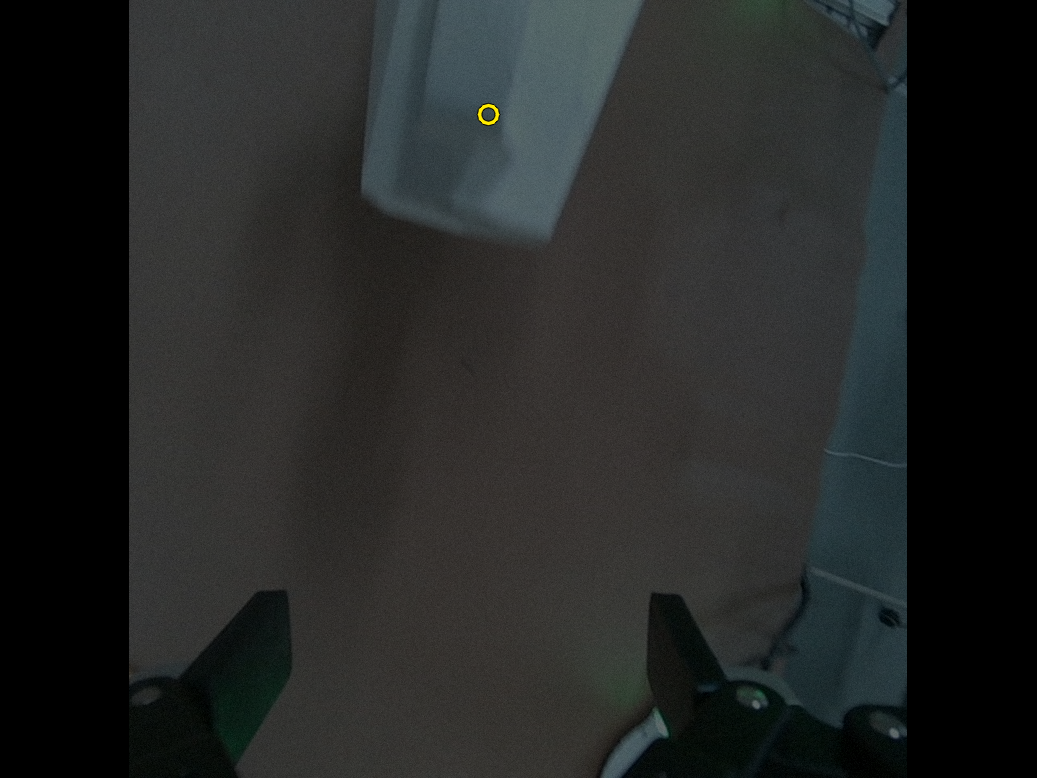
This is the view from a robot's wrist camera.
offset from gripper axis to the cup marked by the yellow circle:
0.5 cm right, 13.5 cm up
